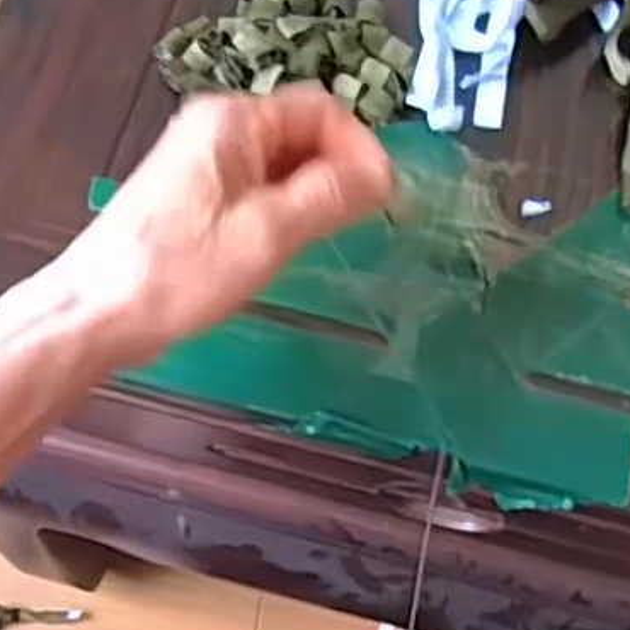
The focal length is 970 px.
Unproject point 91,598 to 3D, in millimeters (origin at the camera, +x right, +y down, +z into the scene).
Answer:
(-216, 270, 927)

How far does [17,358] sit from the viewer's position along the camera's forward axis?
27.9 cm

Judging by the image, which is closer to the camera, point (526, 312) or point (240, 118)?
point (240, 118)

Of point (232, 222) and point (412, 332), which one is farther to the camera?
point (412, 332)

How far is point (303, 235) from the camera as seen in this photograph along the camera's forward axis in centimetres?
30.9

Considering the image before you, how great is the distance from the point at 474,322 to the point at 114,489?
0.27 m

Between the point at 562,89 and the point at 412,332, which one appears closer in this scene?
the point at 412,332

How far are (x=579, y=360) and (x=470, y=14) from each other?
18.7cm

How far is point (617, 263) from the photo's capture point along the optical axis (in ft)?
1.47

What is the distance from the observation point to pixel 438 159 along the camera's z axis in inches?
18.25

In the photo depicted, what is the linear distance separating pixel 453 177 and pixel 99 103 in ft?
0.57

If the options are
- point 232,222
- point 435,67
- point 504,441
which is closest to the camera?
point 232,222

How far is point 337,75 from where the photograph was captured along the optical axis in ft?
1.53

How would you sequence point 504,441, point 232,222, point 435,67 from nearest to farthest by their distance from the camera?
point 232,222 < point 504,441 < point 435,67

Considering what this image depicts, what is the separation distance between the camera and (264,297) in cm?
42.3

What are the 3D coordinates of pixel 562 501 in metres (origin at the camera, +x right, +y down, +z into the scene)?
(0.100, 0.075, 0.409)

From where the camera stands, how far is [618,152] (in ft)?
1.55

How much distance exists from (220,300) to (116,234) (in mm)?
38

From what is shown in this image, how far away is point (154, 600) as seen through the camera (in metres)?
0.94

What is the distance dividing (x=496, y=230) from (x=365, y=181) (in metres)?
0.14

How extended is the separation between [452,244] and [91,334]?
206mm

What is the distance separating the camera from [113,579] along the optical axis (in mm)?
939

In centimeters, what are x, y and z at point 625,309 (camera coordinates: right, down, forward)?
(13.5, -0.3, 43.9)
